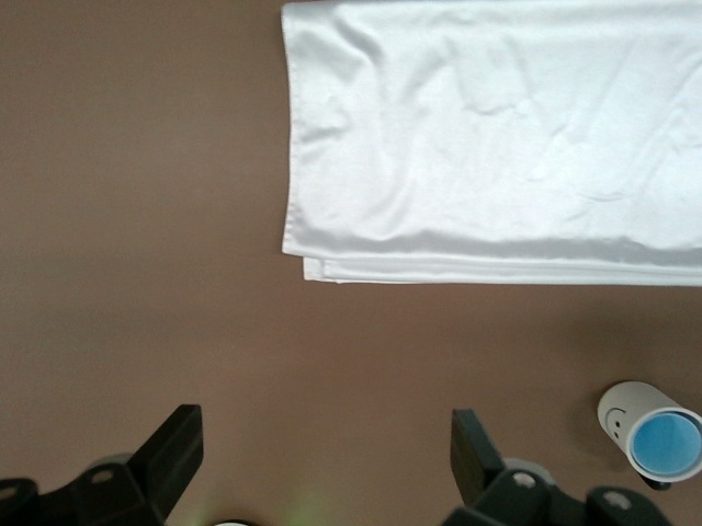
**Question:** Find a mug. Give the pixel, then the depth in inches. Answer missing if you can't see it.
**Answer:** <622, 409>, 20.7 inches

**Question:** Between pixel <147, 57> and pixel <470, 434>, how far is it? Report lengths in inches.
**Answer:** 24.6

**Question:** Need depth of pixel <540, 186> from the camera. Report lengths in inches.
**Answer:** 21.1

